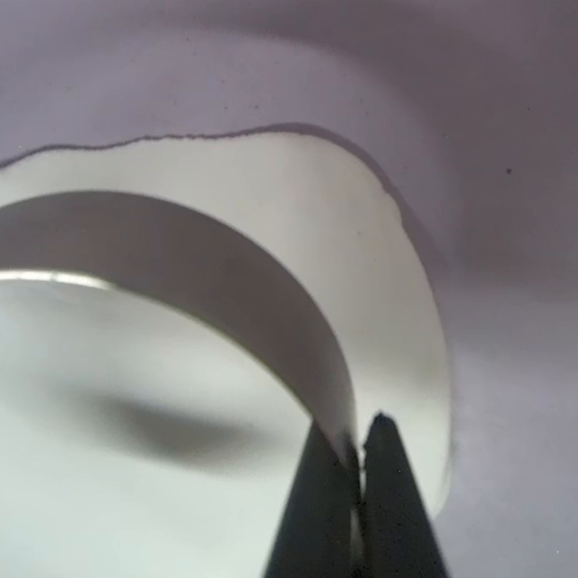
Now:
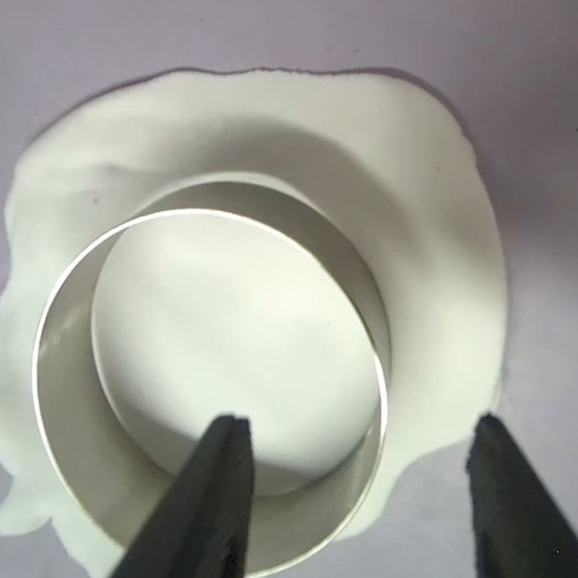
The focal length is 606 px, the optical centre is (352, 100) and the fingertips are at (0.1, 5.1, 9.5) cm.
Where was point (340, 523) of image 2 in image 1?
out of view
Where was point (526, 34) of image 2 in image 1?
[442, 72]
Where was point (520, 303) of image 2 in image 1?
[461, 369]
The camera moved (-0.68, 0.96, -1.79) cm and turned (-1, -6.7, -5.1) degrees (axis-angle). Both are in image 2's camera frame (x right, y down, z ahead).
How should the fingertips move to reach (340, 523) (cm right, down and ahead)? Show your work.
In image 1: out of view, so can't triangulate
Estimated depth ≈ 14.1 cm
Right of the camera ≈ -0.3 cm
Down from the camera ≈ 9.2 cm
From the fingertips = (right, down, depth) − fingertips = (-0.3, 9.2, 14.1) − (0.1, 5.1, 9.5) = (-0.4, 4.1, 4.6) cm
Between the fingers? no
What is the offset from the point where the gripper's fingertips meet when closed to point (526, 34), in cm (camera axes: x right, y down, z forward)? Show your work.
In image 1: (442, 72)
Lens distortion: small
Without the rotation = (442, 72) rotated by (1, 6.7, 5.1) degrees = (519, 72)
Parallax in y = 72 − 34 = 38 px
Pixels from centre = 72 − 100 = -28 px
Depth = (focal length × move down − pixels from centre × move ahead) ÷ parallax = (606 × 0.96 − (-28) × (-1.79)) ÷ 38 = (581.76 − 50.12) ÷ 38 = 531.64 ÷ 38 = 14.0 cm
Right of the camera = (x − centre x) × depth ÷ focal length = (526 − 352) × 14.0 ÷ 606 = 4.0 cm
Down from the camera = (y − centre y) × depth ÷ focal length = (34 − 100) × 14.0 ÷ 606 = -1.5 cm
From the fingertips = (right, down, depth) − fingertips = (4.0, -1.5, 14.0) − (0.1, 5.1, 9.5) = (3.9, -6.6, 4.5) cm
Between the fingers? no
